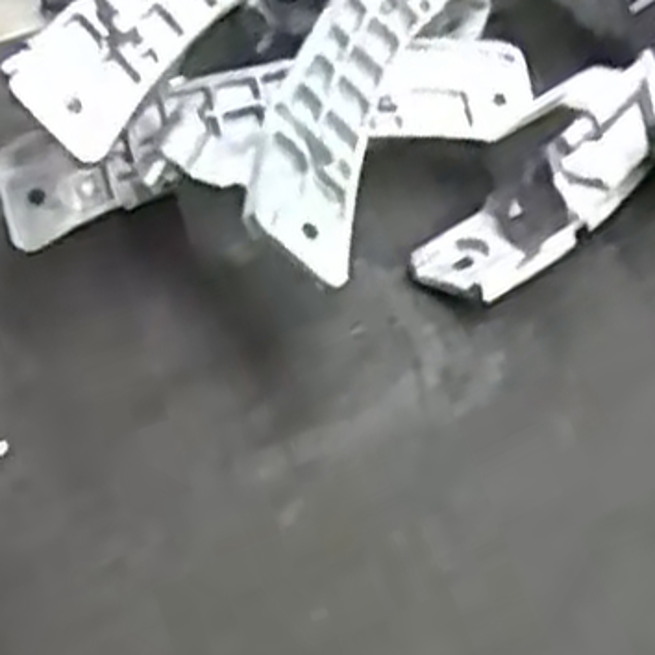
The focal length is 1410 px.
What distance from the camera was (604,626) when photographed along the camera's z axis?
0.333 meters

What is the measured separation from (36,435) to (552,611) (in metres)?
0.139

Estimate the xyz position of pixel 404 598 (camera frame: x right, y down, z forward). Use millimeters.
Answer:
(19, 65, 338)

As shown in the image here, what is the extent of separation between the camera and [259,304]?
0.396 m

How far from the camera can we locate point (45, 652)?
326 mm

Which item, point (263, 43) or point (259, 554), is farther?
point (263, 43)

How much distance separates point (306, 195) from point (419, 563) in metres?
0.095

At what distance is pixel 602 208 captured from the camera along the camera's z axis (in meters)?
0.402

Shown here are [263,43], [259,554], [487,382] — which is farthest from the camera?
[263,43]

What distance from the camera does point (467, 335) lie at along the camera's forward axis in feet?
1.278

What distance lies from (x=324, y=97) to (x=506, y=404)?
0.095 meters

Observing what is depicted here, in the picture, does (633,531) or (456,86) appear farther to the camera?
(456,86)

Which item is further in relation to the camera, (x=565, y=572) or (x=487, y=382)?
(x=487, y=382)

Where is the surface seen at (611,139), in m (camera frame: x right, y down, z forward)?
(0.081, -0.053, 0.406)

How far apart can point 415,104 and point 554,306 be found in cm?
7.1

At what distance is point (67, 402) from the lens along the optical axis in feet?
1.220

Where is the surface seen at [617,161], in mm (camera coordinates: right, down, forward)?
(84, -48, 411)

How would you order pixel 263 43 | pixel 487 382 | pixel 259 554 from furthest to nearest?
pixel 263 43 → pixel 487 382 → pixel 259 554

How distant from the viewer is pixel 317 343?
15.17 inches

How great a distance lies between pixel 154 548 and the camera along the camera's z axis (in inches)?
13.48

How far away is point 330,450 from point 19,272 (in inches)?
4.07

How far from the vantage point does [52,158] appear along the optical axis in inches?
15.33

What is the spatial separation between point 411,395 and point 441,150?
0.081m
